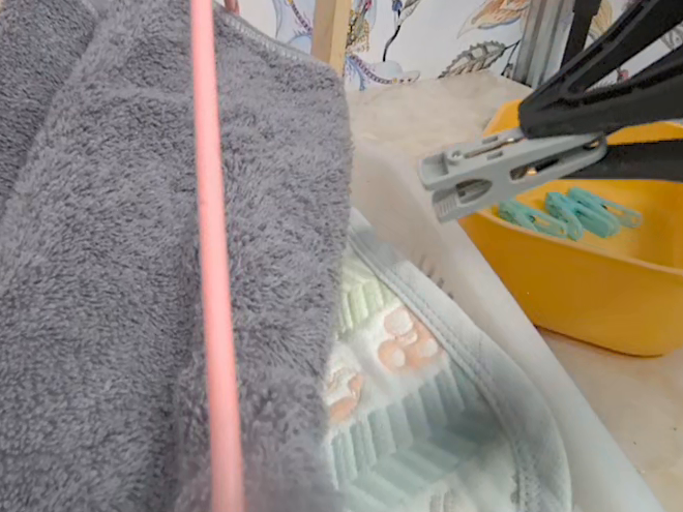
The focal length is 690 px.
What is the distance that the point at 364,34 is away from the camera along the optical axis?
0.76m

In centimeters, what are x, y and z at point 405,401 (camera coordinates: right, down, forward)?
(1.9, 4.7, 24.5)

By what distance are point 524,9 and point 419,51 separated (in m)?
0.16

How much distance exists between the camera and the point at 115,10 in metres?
0.29

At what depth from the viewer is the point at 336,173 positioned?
26.1 centimetres

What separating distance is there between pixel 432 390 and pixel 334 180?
0.254 feet

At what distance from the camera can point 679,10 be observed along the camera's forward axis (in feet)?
0.76

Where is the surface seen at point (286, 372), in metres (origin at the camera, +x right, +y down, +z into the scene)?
(-0.016, 0.029, 0.187)

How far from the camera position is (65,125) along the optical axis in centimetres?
24.4

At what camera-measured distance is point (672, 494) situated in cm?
36.6

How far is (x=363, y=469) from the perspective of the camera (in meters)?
0.23

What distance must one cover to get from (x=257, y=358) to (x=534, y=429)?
3.74 inches

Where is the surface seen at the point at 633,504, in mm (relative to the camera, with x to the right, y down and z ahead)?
(79, 64, 209)

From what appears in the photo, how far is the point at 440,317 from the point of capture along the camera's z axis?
0.862 feet

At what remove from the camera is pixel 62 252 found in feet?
0.67
